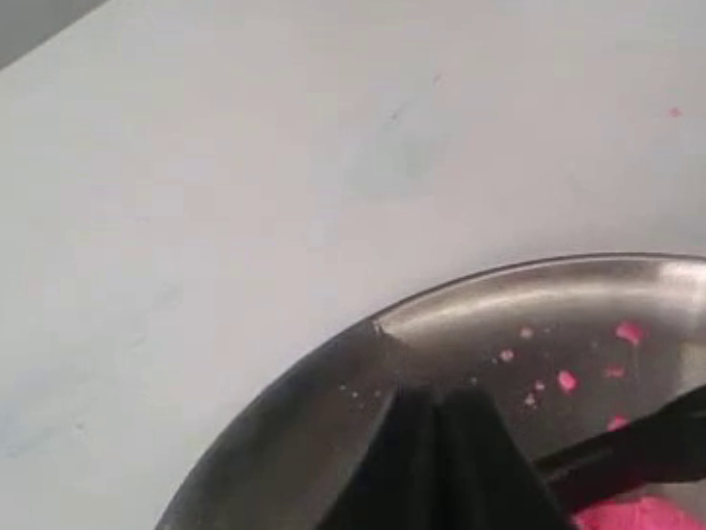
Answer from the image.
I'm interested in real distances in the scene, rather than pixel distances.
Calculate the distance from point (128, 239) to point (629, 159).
roughly 8.7 in
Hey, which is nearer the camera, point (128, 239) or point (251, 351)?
Point (251, 351) is nearer the lens.
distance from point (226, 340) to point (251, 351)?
My estimate is 0.5 in.
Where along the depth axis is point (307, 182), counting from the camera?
Approximately 17.1 in.
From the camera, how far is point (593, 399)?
The camera is 11.9 in from point (593, 399).
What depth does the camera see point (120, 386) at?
13.9 in or so.
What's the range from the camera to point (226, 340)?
It's roughly 14.3 in from the lens.
